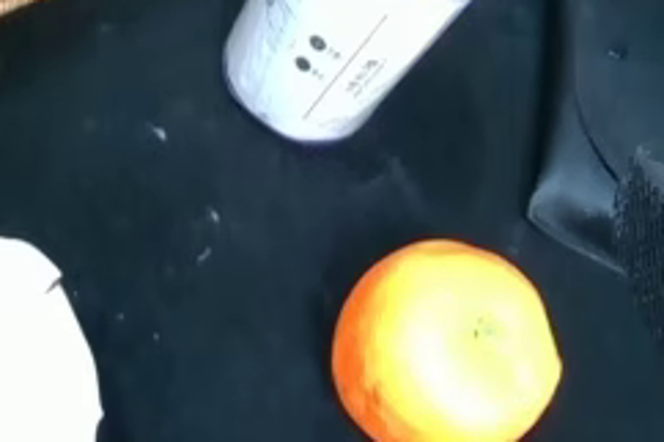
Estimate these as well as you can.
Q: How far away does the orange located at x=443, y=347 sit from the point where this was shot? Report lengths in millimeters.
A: 280 mm
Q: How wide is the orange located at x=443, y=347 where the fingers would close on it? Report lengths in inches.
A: 2.8 in
